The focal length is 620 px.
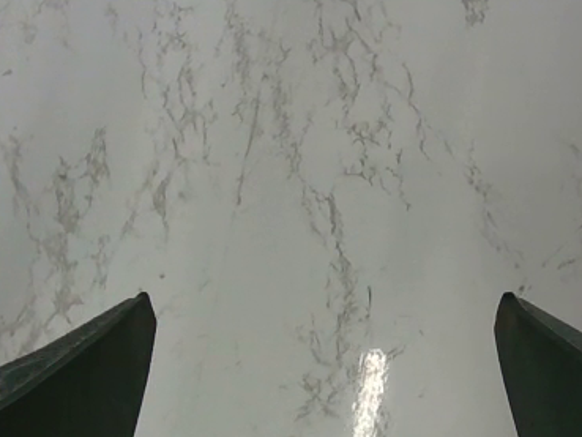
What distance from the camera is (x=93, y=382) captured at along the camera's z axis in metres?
0.12

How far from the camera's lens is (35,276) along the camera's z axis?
53.4 centimetres

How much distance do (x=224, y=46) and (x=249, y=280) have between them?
18.4 centimetres

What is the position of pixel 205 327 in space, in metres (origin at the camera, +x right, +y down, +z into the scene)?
(-0.060, 0.077, 0.439)

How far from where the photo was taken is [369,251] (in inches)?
15.36

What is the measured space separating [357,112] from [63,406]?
1.109 feet

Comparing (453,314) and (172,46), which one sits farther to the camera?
(172,46)

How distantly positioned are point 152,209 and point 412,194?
21.0cm

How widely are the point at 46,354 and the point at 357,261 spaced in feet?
0.97

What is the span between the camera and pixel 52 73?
1.890 feet

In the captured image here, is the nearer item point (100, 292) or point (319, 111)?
point (319, 111)

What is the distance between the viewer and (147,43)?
52.5 centimetres

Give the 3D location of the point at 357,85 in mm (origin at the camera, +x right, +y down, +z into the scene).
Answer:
(45, -90, 418)

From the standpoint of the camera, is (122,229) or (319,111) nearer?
(319,111)

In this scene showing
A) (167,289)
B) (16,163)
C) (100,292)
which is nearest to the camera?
(167,289)

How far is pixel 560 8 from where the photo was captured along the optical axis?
36.0cm

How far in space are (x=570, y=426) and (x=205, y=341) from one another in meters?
0.35

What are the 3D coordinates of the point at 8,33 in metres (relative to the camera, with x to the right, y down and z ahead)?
(-0.276, -0.180, 0.621)

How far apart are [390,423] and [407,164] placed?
0.522 feet

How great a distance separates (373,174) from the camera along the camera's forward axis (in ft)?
1.31

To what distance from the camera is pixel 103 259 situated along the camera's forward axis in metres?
0.50

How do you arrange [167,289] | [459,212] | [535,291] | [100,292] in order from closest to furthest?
[535,291], [459,212], [167,289], [100,292]

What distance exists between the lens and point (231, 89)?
0.47m
